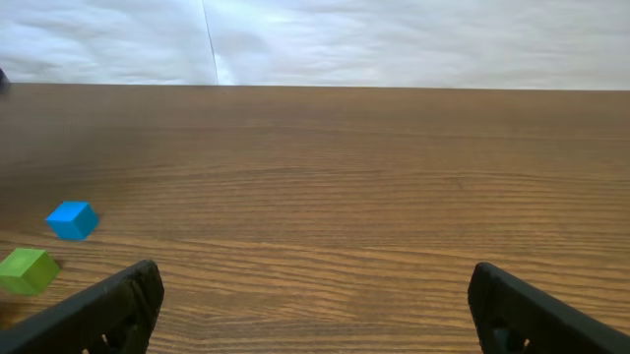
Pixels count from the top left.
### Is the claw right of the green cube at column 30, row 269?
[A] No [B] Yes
[B] Yes

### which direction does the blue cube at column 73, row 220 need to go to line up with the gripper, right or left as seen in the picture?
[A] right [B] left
[A] right

